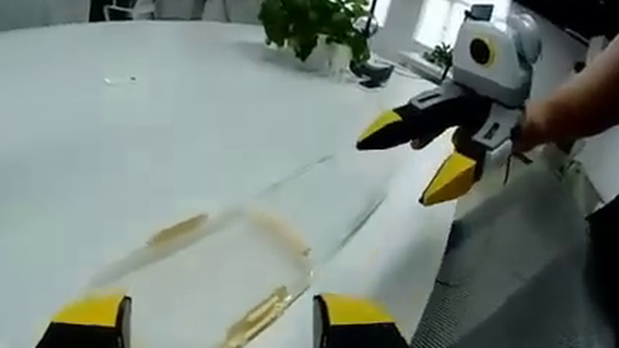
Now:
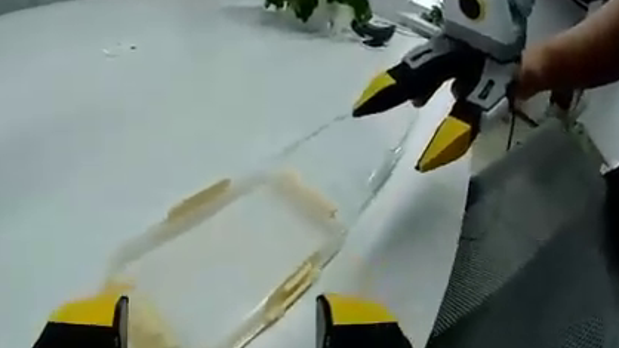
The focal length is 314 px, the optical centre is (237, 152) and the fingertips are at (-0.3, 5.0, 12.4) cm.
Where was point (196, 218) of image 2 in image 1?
[169, 249]
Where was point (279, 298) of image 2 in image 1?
[242, 328]
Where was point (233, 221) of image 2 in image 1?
[207, 253]
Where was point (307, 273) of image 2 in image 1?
[272, 305]
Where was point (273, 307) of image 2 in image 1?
[235, 335]
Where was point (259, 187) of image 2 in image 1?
[235, 224]
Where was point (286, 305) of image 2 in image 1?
[249, 335]
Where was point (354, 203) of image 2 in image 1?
[329, 243]
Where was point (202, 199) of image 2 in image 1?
[178, 230]
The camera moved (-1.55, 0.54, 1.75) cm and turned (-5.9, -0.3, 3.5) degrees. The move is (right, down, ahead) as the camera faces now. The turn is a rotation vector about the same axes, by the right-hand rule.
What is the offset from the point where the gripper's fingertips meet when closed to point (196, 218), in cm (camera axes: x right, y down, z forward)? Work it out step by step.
Match in image 1: (169, 249)
Lens distortion: too large to triangulate
Depth ≈ 25.2 cm
Right of the camera ≈ -3.4 cm
Down from the camera ≈ 5.4 cm
Offset = (right, down, depth) - fingertips = (-3.4, 5.4, 25.2) - (-0.3, 5.0, 12.4) = (-3.1, 0.4, 12.8) cm
Between the fingers? no
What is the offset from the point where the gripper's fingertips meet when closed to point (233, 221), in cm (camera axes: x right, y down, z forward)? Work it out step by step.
Match in image 1: (207, 253)
Lens distortion: small
Corrected for the turn = (207, 253) rotated by (5.9, 0.3, -3.5) degrees = (215, 220)
Parallax in x = 215 - 233 = -18 px
Pixels from centre = 215 - 237 = -22 px
Depth = (focal length × move right - pixels from centre × move ahead) / parallax = (314 × (-1.55) - (-22) × 1.75) / (-18) = (-486.7 - (-38.5)) / (-18) = -448.2 / (-18) = 24.9 cm
Right of the camera = (x - centre x) × depth / focal length = (233 - 237) × 24.9 / 314 = -0.3 cm
Down from the camera = (y - centre y) × depth / focal length = (221 - 152) × 24.9 / 314 = 5.5 cm
Offset = (right, down, depth) - fingertips = (-0.3, 5.5, 24.9) - (-0.3, 5.0, 12.4) = (0.0, 0.5, 12.5) cm
Between the fingers? no
